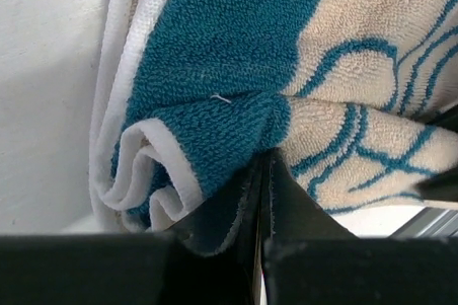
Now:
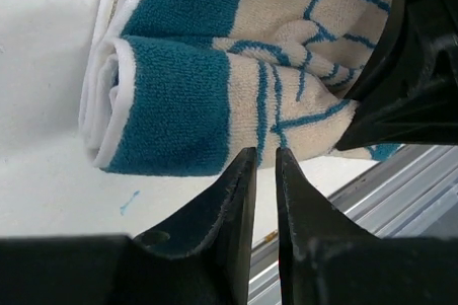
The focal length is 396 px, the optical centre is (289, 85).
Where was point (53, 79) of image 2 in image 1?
[24, 212]
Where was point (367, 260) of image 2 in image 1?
on the gripper
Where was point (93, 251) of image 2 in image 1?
on the gripper
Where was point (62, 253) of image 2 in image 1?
on the gripper
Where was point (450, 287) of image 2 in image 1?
on the gripper
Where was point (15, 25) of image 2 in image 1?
out of view
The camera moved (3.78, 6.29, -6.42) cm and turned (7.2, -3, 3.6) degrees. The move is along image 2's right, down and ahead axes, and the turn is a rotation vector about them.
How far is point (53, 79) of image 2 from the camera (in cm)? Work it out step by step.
Match in image 1: (24, 212)
Lens distortion: small
Corrected for the turn = (24, 212) rotated by (-7.2, 3, -3.6) degrees = (50, 281)
Shift in y = 281 - 79 = 202 px
Pixels from centre = 281 - 85 = 196 px
Depth = (focal length * move down - pixels from centre * move ahead) / shift = (396 * 6.29 - 196 * (-6.42)) / 202 = (2490.84 - (-1258.32)) / 202 = 3749.16 / 202 = 18.6 cm
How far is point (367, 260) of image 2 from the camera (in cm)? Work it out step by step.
Match in image 1: it moves with the camera, so can't triangulate
Depth: about 3.2 cm
